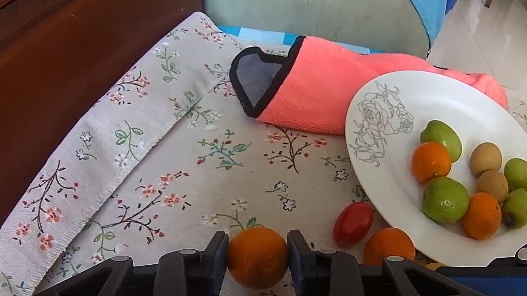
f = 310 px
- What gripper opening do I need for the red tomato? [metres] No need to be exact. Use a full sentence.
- To fit around the red tomato, the fingers should spread 0.02 metres.
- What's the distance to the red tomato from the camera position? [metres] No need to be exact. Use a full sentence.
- The red tomato lies at roughly 0.17 metres from the camera.
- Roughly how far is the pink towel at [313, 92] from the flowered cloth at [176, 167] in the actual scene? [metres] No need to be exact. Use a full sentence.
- The distance from the pink towel to the flowered cloth is 0.13 metres.
